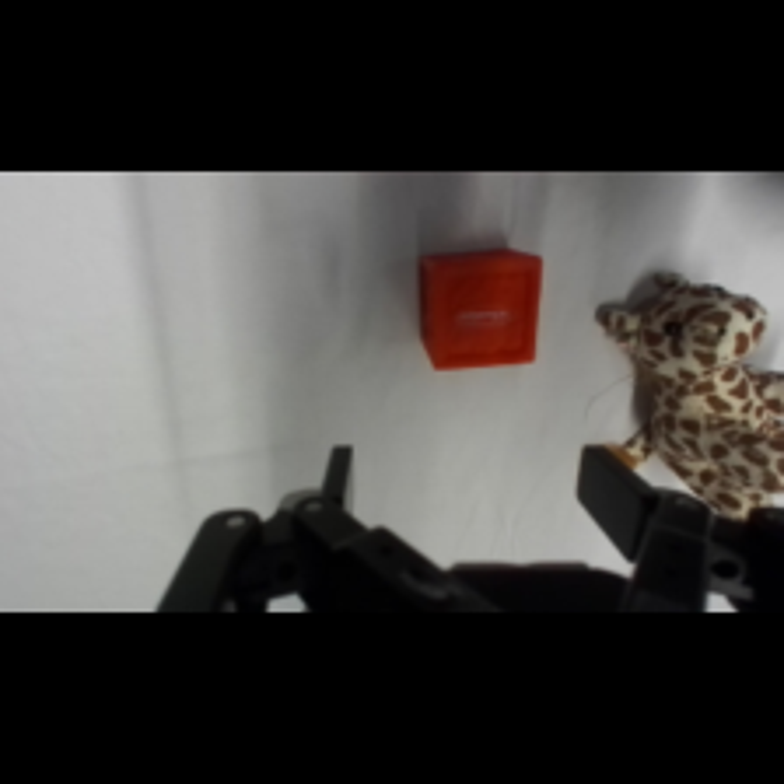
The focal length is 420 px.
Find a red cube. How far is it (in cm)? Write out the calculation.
Pixel: (481, 309)
Edge pixels: (421, 309), (537, 309)
Apparent size = 537 - 421 = 116 px
Physical size ~ 5.9 cm
Depth = focal length * physical size / apparent size = 420 * 5.9 / 116 = 21.4 cm
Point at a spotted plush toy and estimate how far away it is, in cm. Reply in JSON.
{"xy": [701, 386], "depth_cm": 24.2}
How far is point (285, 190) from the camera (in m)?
0.238
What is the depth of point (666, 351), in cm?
23.7
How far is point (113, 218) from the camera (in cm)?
24.0
